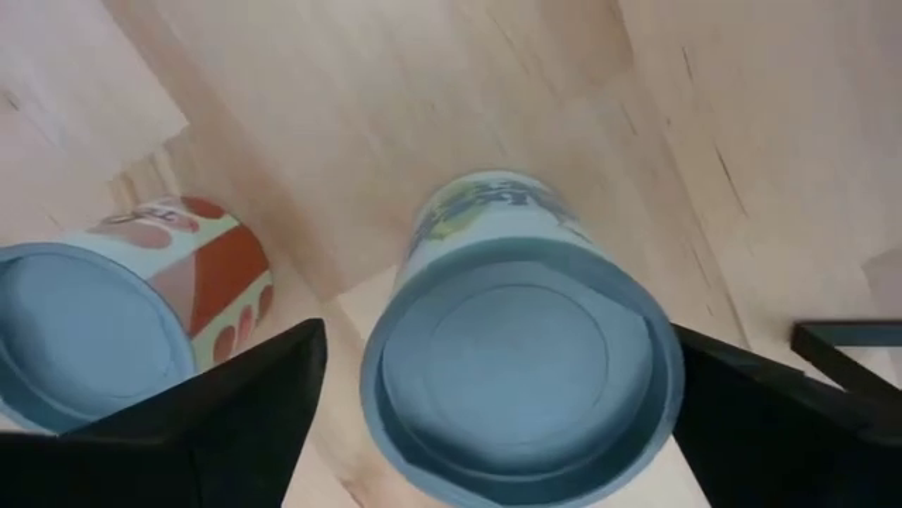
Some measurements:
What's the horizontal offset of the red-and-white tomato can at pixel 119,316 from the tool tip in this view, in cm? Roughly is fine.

Roughly 10 centimeters to the left for the red-and-white tomato can at pixel 119,316.

